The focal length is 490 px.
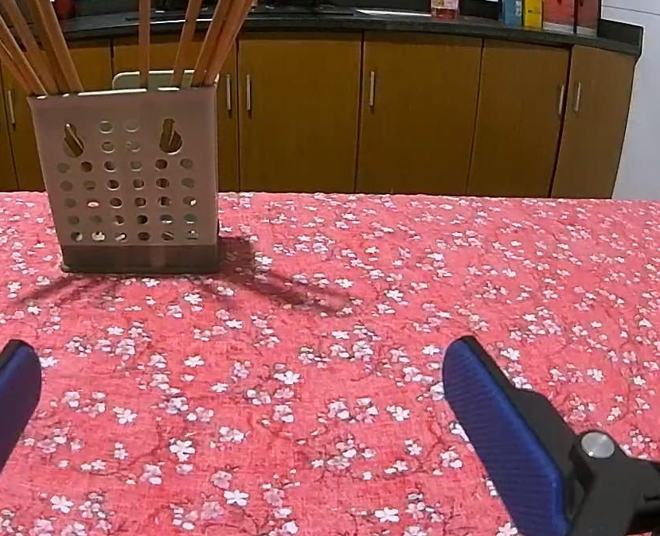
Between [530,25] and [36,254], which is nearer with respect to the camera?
[36,254]

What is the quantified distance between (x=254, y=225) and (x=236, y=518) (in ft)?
0.94

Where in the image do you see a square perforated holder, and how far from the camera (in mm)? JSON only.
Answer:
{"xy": [130, 188], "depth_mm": 319}

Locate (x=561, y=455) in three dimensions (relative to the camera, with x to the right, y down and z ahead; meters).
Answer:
(0.042, 0.034, 0.077)

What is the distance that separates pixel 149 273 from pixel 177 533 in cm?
22.0

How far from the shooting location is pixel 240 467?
0.721 feet

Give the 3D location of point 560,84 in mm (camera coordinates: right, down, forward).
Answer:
(864, -622, 1547)

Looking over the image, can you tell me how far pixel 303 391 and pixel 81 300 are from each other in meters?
0.17

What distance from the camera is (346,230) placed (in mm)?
442

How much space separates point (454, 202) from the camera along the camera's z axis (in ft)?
1.70

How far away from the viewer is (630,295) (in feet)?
1.22

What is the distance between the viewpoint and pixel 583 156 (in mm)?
1712

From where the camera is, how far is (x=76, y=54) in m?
1.20

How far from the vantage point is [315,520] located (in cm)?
19.8

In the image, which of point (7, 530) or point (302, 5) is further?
point (302, 5)

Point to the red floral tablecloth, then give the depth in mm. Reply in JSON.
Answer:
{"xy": [404, 327], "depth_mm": 326}

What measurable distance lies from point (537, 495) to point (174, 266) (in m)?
0.33

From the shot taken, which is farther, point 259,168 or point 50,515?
point 259,168

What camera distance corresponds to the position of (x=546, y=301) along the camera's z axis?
36.2 cm
